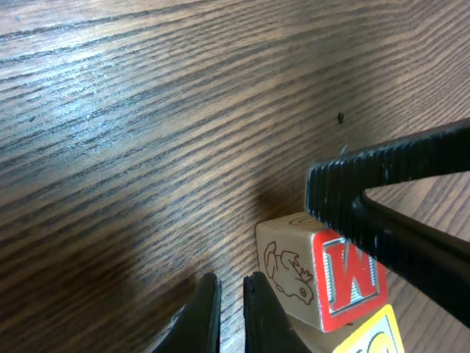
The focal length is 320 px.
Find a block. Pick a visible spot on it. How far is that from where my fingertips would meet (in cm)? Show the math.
Where the fingertips would meet: pixel (225, 290), depth ≈ 9.5 cm
Block: pixel (326, 277), depth ≈ 9.6 cm
Forward = object depth - fingertip depth = 9.6 - 9.5 = 0.1 cm
Right of the fingertips ≈ 3.1 cm
Down from the fingertips ≈ -0.3 cm
Total distance = √(forward² + right² + down²) = √(0.1² + 3.1² + (-0.3)²) = 3.1 cm
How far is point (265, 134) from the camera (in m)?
0.121
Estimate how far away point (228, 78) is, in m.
0.115
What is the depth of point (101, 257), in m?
0.093
